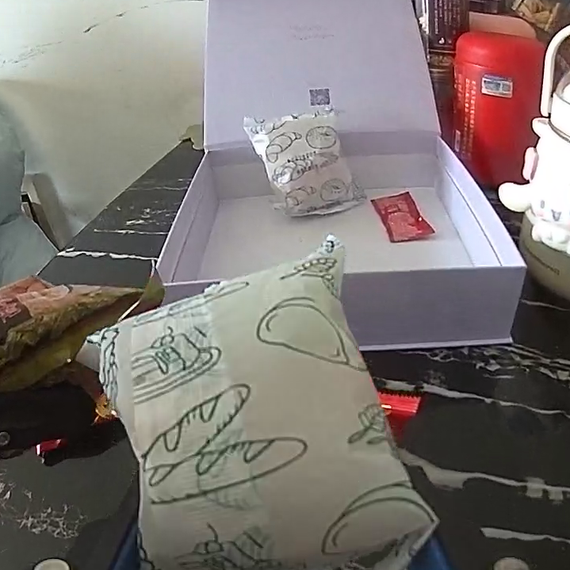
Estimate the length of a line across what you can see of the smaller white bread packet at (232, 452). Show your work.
Real size ≈ 5.1 cm
Edge pixels: (140, 484), (379, 402)
Size in the image = √((379 − 140)² + (484 − 402)²) = 253 px
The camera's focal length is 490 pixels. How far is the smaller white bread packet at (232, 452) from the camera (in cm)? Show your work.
Distance = focal length × real size / size in the image = 490 × 5.1 / 253 = 9.9 cm
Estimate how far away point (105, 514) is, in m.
0.236
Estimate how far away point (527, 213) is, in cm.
29.3
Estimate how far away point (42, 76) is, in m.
0.735
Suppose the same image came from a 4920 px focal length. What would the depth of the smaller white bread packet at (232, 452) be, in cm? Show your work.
Distance = focal length × real size / size in the image = 4920 × 5.1 / 253 = 99.2 cm
